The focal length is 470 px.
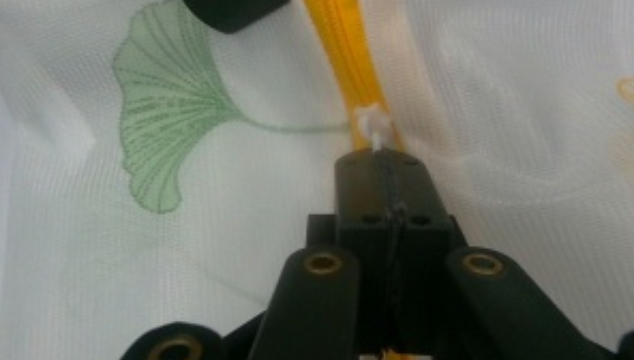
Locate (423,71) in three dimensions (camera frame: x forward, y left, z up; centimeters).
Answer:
(13.4, -3.1, 3.1)

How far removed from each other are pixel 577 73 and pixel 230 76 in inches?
4.24

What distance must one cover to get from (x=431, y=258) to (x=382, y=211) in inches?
0.46

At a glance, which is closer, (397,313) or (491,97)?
(397,313)

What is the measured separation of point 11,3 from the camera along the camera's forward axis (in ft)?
0.464

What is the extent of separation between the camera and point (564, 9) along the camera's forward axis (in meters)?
0.149

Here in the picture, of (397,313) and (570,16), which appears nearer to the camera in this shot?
(397,313)

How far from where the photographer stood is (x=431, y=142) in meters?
0.130

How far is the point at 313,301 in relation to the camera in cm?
6.6

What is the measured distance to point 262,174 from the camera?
126mm

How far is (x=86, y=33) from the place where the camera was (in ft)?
0.475

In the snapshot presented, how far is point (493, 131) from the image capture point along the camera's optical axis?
126 millimetres

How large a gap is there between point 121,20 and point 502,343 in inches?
5.60

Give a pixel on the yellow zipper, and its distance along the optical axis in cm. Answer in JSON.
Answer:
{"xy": [330, 9], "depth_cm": 11.7}

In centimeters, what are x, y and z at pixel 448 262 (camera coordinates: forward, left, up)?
(7.3, -2.1, -1.3)

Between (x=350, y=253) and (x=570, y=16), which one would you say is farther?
(x=570, y=16)

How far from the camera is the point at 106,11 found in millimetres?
146

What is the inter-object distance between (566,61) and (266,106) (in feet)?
0.314
